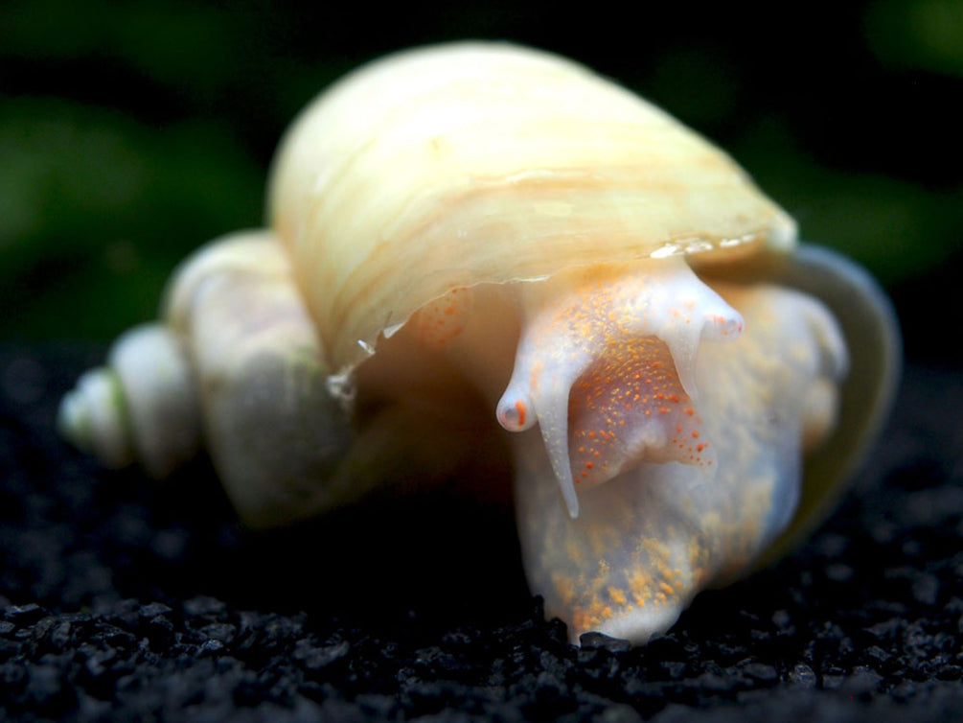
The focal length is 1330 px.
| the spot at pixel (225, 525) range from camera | 3.7 in |
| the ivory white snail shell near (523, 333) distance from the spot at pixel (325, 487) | 0.7 in |
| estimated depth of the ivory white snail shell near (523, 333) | 2.6 in |
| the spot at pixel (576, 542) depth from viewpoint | 2.7 in |
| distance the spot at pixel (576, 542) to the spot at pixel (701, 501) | 0.3 in |
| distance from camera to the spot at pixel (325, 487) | 3.0 in |
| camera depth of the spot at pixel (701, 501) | 2.7 in |
